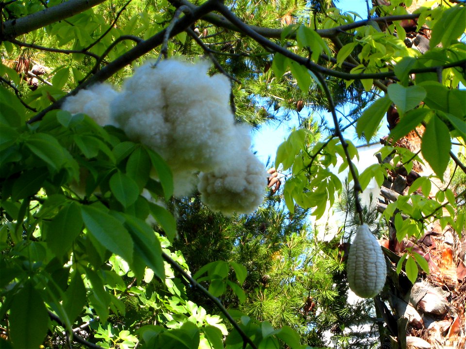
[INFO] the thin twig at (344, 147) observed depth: 51.0 inches
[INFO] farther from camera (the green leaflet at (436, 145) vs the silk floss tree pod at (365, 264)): the silk floss tree pod
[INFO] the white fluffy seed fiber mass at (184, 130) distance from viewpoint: 45.2 inches
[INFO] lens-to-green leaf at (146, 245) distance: 41.0 inches
